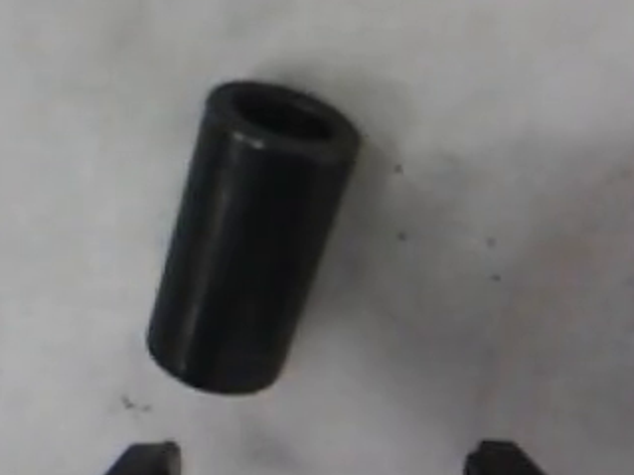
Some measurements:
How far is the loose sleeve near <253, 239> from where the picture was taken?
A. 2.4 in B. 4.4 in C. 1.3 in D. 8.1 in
B
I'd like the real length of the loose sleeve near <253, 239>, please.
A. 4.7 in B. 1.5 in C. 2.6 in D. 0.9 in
B
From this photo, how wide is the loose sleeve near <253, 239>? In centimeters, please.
1.8 cm
